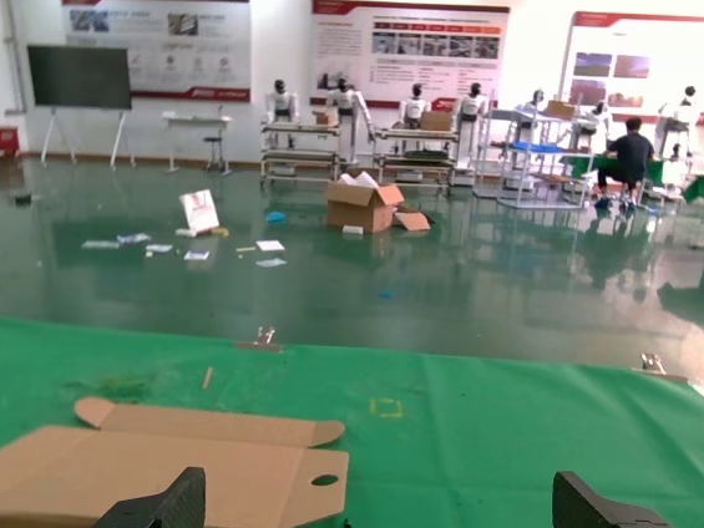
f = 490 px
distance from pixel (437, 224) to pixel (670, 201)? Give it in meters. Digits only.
3.655
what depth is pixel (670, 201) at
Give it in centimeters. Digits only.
645.2
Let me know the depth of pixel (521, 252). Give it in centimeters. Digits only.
448.1
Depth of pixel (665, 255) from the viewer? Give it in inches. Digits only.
184.9
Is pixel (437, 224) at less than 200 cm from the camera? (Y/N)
N
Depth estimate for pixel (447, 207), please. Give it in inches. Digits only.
228.1
